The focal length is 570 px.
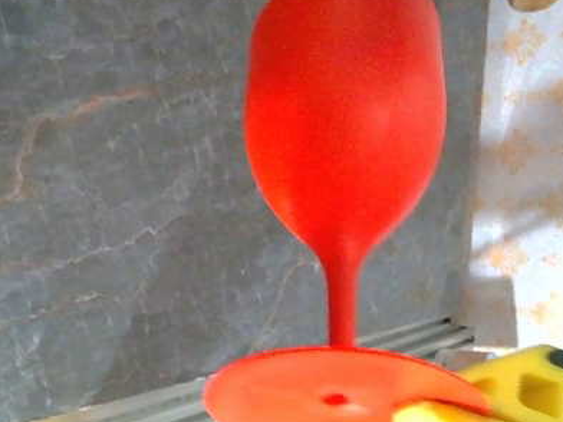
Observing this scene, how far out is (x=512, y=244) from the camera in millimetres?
803

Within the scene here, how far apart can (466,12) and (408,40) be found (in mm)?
593

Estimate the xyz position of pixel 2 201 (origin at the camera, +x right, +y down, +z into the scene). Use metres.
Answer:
(-0.143, -0.005, 0.276)

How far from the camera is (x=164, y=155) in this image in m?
0.361

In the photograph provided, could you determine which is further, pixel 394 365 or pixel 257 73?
pixel 257 73

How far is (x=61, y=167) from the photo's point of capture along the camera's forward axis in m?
0.302

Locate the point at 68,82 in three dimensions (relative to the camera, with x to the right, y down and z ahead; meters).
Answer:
(-0.117, -0.071, 0.305)

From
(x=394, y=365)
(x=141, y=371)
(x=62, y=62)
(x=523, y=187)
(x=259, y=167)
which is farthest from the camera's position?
(x=523, y=187)

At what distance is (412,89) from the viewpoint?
7.60 inches

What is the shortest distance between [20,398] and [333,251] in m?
0.207

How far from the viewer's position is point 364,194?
0.186 m

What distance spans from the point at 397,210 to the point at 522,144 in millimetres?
673

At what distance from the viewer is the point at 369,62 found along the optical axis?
0.192 m

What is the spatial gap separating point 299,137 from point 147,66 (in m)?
0.189

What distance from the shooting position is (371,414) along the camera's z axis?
0.505 ft

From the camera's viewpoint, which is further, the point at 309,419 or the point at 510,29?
the point at 510,29

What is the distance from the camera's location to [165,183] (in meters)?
0.363

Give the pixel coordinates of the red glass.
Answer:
(343, 155)
